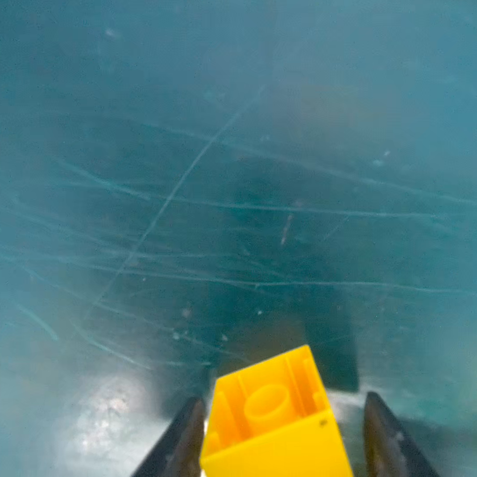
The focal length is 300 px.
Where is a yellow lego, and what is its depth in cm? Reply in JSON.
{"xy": [273, 435], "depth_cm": 6.8}
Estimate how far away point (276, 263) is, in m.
0.093
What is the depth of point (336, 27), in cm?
8.6
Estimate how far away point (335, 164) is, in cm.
9.1
